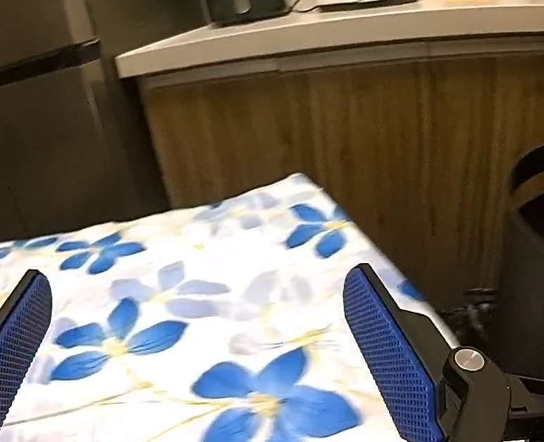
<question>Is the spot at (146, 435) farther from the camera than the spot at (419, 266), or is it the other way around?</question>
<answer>spot at (419, 266)</answer>
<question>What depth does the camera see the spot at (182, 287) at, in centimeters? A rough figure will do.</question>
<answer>36</answer>
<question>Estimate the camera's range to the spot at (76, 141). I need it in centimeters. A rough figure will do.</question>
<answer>82</answer>
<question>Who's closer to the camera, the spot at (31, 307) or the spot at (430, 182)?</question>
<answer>spot at (31, 307)</answer>
